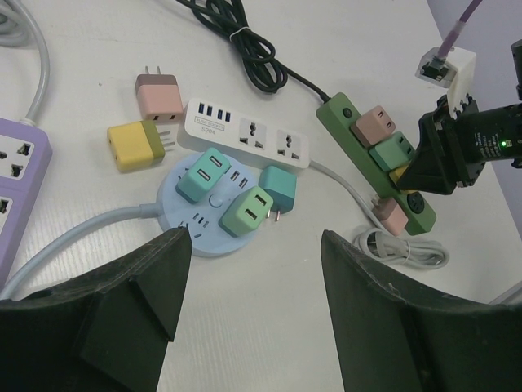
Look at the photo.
- Which arrow key, right or left, moves a cursor on this image from the yellow plug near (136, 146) toward the socket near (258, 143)?
- right
- If the socket slid steadily leftward across the picture while the yellow plug stayed put, would their side-to-side gap shrink at first?
- yes
- Suppose a lens blur is added that grows stronger with distance from the camera. Which of the green power strip or the yellow plug would be less blurred?
- the yellow plug
